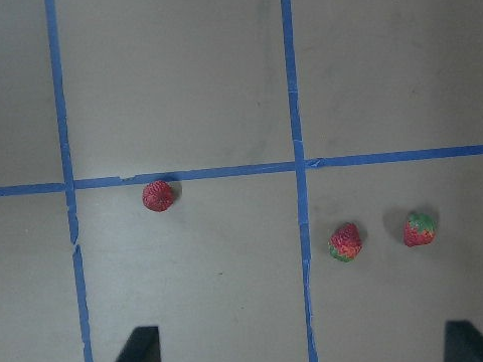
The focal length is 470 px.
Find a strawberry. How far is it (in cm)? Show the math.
Location: (420, 227)
Edge pixels: (404, 230), (435, 230)
Span in the image = 435 - 404 = 31 px
Actual span ≈ 3.0 cm
Distance from the camera = focal length * actual span / span in the image = 470 * 3.0 / 31 = 45.5 cm
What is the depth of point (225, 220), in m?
0.49
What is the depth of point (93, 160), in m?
0.49
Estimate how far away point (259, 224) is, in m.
0.49
